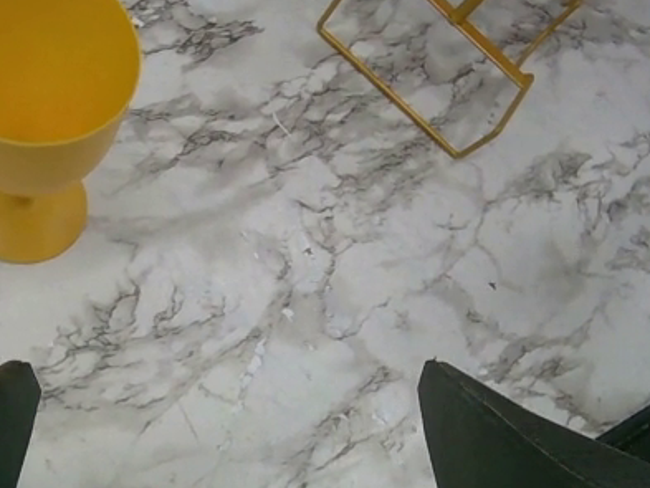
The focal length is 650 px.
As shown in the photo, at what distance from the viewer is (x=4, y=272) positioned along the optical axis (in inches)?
14.17

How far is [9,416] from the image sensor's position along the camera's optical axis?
0.124 meters

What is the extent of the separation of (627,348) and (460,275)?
0.547 feet

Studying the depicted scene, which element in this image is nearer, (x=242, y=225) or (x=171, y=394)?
(x=171, y=394)

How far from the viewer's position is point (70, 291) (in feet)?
1.224

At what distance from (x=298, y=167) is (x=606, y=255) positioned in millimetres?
283

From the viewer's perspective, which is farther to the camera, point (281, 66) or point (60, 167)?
point (281, 66)

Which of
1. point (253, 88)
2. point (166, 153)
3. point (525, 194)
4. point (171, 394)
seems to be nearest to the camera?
point (171, 394)

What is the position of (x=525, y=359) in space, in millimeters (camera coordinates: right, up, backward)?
(151, -88, -503)

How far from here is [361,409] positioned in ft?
1.422

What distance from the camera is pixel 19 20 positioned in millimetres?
269

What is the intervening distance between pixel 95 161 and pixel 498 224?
1.142 feet

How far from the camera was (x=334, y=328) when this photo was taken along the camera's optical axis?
1.450 feet

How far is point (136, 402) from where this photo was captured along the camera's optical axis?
1.217 feet

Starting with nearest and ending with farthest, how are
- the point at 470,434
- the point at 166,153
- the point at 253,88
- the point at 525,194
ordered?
the point at 470,434 → the point at 166,153 → the point at 253,88 → the point at 525,194

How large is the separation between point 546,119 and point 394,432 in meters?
0.309

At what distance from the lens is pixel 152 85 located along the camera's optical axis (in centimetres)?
43.5

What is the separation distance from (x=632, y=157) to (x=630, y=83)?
78 mm

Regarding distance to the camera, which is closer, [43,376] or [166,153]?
[43,376]

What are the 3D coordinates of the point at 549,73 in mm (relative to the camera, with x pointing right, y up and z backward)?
(195, 148, -603)

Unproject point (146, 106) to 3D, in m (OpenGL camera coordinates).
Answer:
(-0.119, 0.091, -0.429)

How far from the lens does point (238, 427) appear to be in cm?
39.4

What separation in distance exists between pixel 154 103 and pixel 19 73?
0.143 metres
